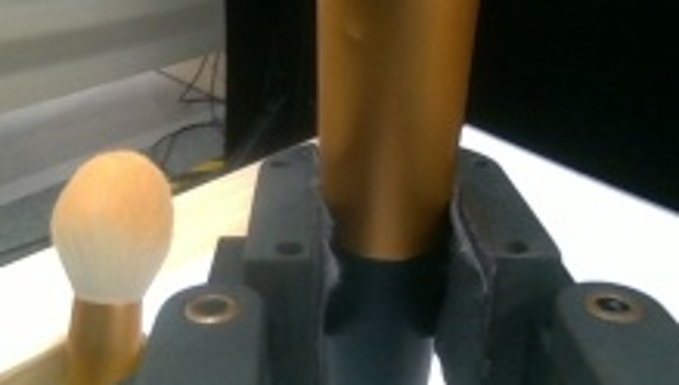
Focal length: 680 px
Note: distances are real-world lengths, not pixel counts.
Pixel (410, 107) from pixel (181, 10), distance?
=> ~1.84m
The ferrule @ (398, 48) from pixel (23, 35), distance?
=> ~1.58m
Pixel (634, 144) from pixel (38, 107), distance?
=> ~1.48m
Pixel (44, 79) from pixel (234, 57), distance?
=> ~0.47m
From this vantage point, how far off is pixel (634, 144)?
=> ~0.99m
Can you tell how far pixel (234, 57) is from the camera?
=> ~1.46m
Looking at this photo, is the ferrule @ (398, 48) farther from the camera than pixel (181, 10)? (Y/N)
=> N
